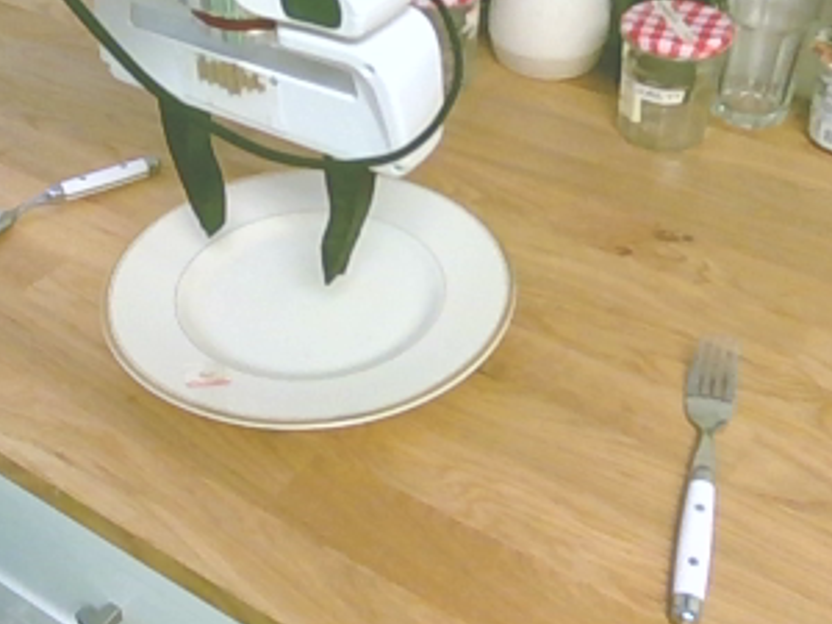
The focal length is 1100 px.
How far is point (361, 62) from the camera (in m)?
0.485
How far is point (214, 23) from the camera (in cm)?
51.1
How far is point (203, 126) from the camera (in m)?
0.599
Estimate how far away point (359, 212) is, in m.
0.582
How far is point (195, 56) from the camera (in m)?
0.551
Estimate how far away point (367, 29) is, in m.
0.466
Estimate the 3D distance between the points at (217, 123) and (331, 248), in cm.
9.6
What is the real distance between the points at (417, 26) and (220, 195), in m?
0.191
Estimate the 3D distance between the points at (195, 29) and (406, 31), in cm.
11.7
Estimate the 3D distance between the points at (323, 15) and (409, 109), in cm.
5.7
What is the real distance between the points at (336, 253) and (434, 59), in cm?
13.3
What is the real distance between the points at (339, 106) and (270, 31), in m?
0.047
